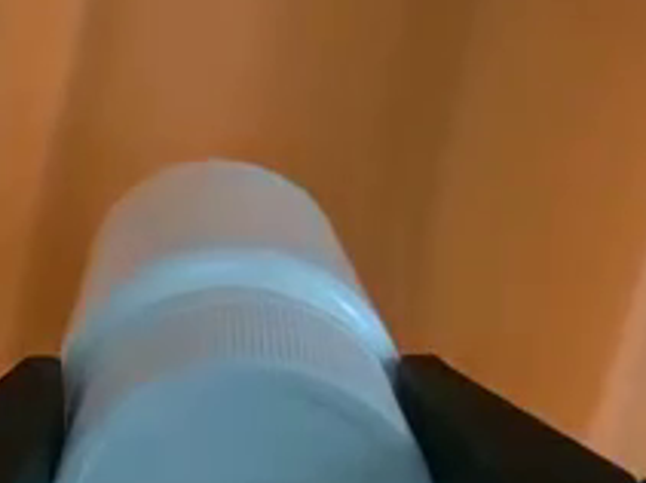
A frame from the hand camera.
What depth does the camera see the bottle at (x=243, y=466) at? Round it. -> 9 centimeters
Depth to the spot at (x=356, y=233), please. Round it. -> 18 centimeters
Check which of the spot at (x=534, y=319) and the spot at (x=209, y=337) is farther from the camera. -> the spot at (x=534, y=319)
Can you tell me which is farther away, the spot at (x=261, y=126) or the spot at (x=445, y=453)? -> the spot at (x=261, y=126)
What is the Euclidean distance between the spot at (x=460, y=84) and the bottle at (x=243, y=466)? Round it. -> 11 centimeters
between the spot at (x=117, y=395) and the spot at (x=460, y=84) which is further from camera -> the spot at (x=460, y=84)
